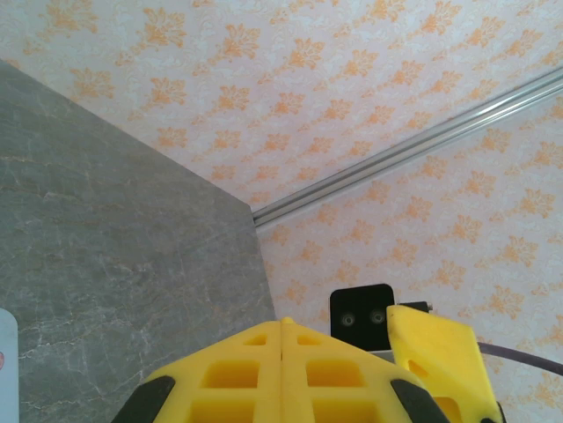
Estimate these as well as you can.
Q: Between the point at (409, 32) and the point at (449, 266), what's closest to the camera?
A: the point at (409, 32)
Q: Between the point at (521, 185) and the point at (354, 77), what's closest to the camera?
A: the point at (354, 77)
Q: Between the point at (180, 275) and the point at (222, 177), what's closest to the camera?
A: the point at (180, 275)
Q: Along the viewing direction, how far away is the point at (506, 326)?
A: 581 millimeters
